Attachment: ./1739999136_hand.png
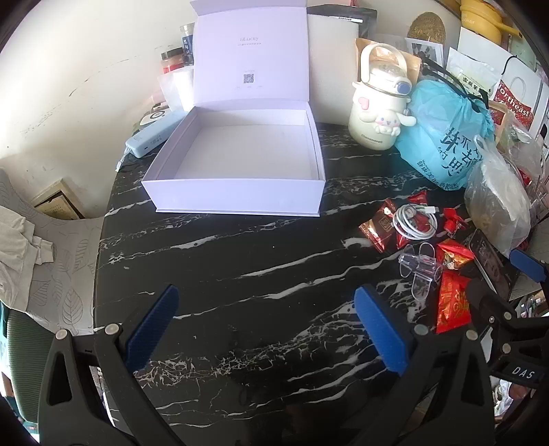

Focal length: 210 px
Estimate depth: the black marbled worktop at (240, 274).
about 21.9cm
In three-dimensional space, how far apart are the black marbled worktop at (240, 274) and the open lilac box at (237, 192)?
about 9.1cm
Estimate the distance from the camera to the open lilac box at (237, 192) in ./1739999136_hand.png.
about 23.5cm
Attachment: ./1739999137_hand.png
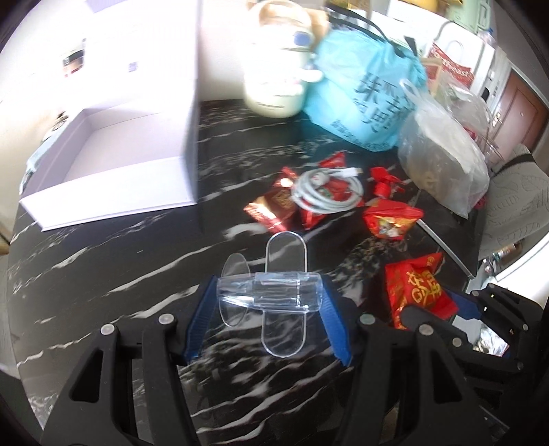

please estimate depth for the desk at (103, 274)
about 14.4cm
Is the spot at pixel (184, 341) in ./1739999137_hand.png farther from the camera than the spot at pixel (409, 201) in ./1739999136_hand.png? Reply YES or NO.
NO
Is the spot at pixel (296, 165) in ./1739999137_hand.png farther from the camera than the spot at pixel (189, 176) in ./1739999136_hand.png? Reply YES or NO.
NO
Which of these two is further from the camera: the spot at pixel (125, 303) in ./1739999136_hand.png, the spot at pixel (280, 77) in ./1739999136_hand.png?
the spot at pixel (280, 77) in ./1739999136_hand.png
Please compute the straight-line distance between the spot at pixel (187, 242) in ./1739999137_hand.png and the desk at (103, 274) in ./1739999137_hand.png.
about 9.0cm
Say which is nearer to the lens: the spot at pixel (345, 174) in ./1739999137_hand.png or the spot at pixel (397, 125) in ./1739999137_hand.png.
the spot at pixel (345, 174) in ./1739999137_hand.png
